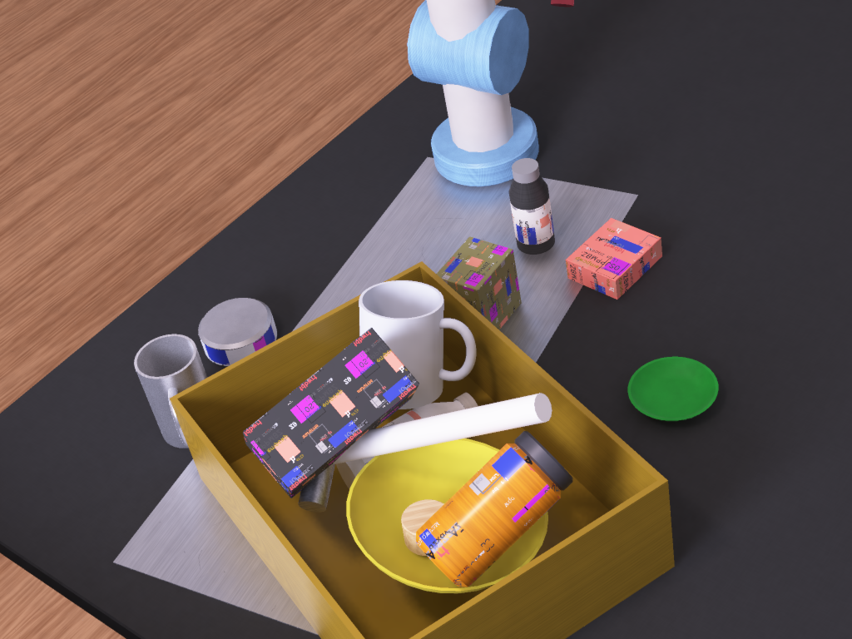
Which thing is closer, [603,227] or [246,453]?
[246,453]

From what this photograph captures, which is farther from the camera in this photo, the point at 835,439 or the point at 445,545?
the point at 835,439

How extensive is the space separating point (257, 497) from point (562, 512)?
0.312 meters

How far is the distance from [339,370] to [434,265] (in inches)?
16.70

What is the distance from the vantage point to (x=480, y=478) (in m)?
1.259

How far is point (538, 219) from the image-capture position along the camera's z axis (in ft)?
5.525

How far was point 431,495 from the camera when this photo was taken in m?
1.390

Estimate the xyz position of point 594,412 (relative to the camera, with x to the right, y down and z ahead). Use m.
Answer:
(0.173, 0.095, 1.521)

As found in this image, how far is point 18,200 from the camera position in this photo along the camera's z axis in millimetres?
3438

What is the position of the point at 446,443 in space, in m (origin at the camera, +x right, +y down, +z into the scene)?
(0.019, 0.117, 1.396)

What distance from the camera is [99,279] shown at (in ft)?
10.389

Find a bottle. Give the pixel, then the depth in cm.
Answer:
(531, 208), 167.2 cm

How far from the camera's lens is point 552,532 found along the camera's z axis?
4.621ft

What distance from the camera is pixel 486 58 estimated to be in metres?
1.701

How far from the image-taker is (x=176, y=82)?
370.8 cm

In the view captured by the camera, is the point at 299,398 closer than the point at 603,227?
Yes

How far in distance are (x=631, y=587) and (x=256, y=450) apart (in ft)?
1.184

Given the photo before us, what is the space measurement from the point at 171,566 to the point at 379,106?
0.782 meters
